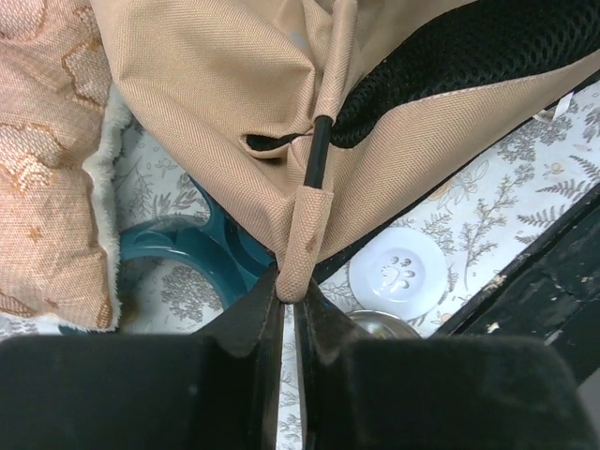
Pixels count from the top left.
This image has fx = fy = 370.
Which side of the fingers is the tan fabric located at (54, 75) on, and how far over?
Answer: Left: 17.9 centimetres.
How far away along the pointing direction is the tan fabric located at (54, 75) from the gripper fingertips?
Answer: ~18.0 centimetres.
